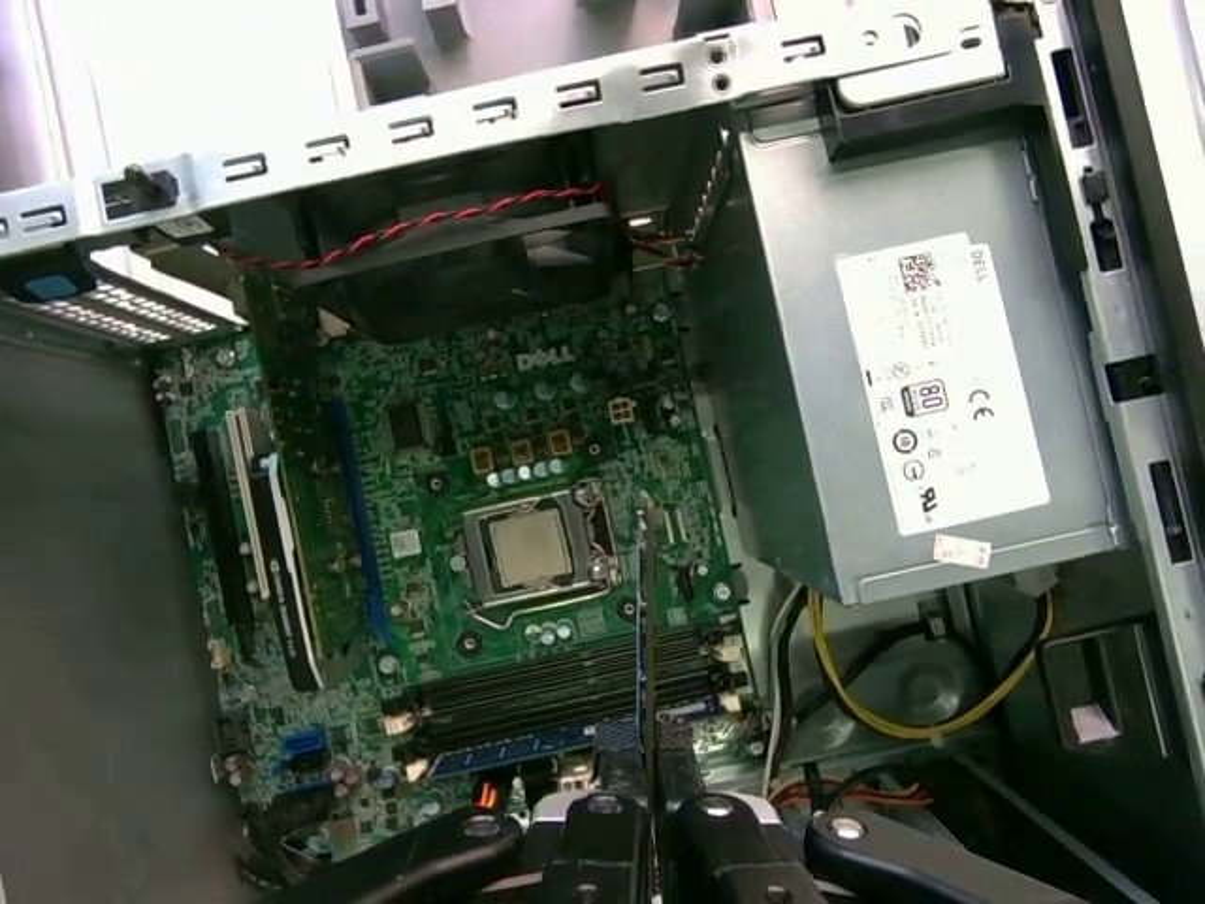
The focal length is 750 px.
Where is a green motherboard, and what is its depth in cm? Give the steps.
Location: (462, 475)
Edge pixels: (198, 582), (713, 502)
Apparent span = sqrt((713 - 198)^2 + (582 - 502)^2) = 521 px
Real span ≈ 24.1 cm
Distance from the camera = focal length * real span / apparent span = 750 * 24.1 / 521 = 34.7 cm
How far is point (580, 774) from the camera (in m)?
0.327
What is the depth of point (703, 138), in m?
0.223
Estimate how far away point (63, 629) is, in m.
0.266
